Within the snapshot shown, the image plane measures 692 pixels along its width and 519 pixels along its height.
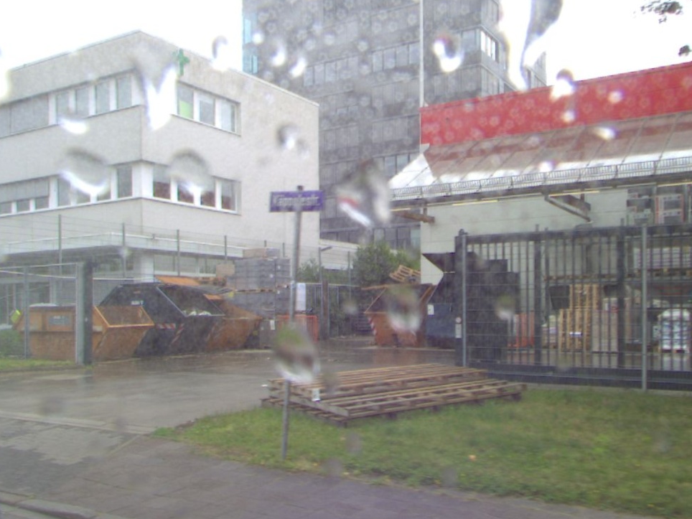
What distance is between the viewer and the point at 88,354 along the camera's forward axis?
17466mm

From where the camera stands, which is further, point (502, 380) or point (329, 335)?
point (329, 335)

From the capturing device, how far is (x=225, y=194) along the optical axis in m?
39.7

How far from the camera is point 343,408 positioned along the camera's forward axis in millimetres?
9363

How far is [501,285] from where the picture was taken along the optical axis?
11.6 m

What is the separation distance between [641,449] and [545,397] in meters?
2.90

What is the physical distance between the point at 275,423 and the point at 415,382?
2775mm

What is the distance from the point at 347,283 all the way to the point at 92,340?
760 inches

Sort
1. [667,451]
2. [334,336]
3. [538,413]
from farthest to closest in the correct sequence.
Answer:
1. [334,336]
2. [538,413]
3. [667,451]

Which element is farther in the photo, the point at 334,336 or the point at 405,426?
the point at 334,336

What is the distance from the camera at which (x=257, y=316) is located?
23.8 metres

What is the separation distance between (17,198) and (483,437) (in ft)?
105

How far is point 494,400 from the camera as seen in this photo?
31.9 feet

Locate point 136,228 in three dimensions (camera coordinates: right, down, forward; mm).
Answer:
(-8635, -1179, 29331)

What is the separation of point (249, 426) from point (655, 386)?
19.6 feet

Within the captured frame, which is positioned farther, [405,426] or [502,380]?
[502,380]

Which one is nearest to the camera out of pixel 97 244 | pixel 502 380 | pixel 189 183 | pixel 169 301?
pixel 502 380

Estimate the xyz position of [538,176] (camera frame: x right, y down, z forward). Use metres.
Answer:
(5.68, -2.34, 20.98)

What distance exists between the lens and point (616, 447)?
283 inches

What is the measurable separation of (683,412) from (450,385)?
3.10 m

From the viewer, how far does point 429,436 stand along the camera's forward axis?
7.57m

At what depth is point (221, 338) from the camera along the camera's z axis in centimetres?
2284

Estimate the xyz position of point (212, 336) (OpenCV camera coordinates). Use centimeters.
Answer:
(-418, 232, 2203)
